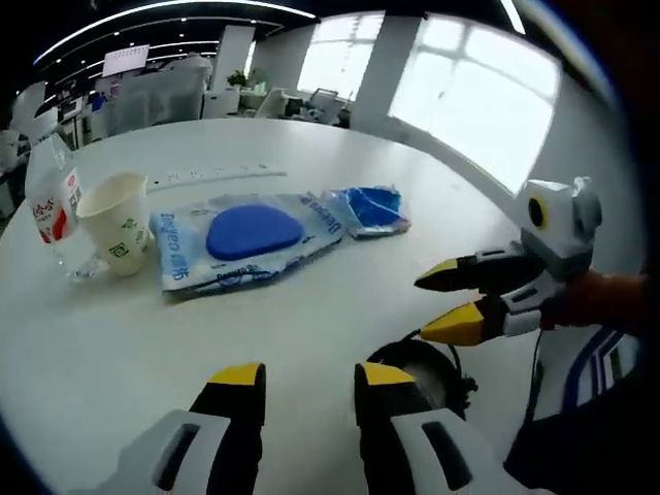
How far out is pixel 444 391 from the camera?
15.7 centimetres

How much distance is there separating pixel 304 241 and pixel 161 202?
22.4 centimetres

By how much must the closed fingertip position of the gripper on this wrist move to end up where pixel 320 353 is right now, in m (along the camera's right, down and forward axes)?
(0.002, 0.026, 0.045)

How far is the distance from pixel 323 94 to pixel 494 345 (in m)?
2.832

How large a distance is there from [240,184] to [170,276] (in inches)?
7.80

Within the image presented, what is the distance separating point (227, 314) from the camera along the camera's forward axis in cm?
17.3

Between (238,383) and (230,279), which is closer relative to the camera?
(238,383)

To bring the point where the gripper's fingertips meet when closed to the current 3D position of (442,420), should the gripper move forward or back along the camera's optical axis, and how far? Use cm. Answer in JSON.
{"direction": "back", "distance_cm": 7.3}

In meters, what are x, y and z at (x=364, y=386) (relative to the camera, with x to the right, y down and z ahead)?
(0.019, 0.055, 0.084)

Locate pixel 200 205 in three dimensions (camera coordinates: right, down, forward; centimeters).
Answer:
(-15.1, -6.9, 23.9)

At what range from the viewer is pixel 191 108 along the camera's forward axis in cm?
65.3

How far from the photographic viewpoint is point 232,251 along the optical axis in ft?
0.662

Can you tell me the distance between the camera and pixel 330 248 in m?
0.256

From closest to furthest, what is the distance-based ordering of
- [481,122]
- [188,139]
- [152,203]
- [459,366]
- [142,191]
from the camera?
[142,191] → [459,366] → [152,203] → [188,139] → [481,122]

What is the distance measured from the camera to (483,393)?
6.21 inches

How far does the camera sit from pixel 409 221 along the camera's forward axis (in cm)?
33.9

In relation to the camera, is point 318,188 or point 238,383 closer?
point 238,383

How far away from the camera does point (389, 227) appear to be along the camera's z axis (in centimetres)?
30.7

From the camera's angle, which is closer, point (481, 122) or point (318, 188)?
point (318, 188)

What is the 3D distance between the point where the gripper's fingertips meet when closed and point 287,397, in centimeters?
5.8

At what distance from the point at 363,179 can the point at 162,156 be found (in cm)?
45.0

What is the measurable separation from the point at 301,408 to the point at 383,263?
18.5cm

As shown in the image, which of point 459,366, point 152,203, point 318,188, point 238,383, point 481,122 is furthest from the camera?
point 481,122

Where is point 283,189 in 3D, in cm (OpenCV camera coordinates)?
(-5.8, -11.0, 32.2)

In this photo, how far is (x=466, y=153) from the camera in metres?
1.483

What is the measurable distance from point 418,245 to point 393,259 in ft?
0.214

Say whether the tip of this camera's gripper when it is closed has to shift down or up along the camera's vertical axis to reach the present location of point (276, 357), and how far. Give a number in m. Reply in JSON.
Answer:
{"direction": "down", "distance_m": 0.026}
